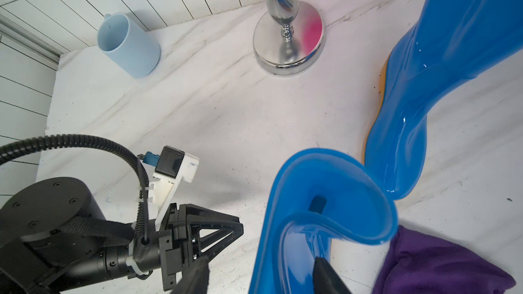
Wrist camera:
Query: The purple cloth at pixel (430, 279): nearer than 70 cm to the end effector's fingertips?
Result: Yes.
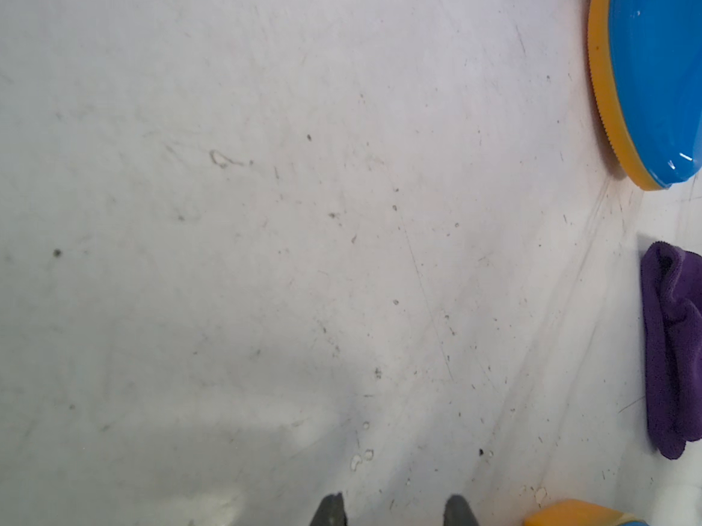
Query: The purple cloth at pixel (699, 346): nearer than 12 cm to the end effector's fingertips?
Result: No.
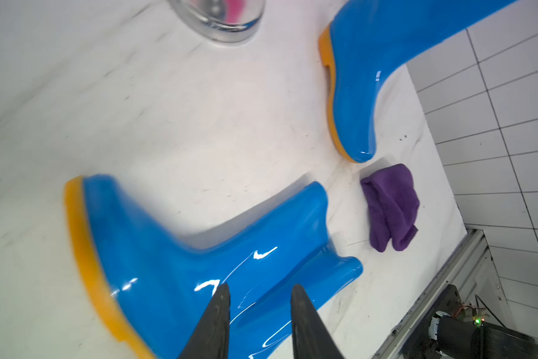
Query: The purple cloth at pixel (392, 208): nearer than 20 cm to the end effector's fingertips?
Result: No.
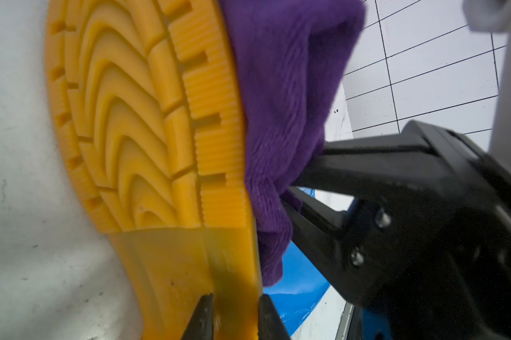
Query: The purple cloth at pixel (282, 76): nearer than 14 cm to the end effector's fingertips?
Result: Yes.
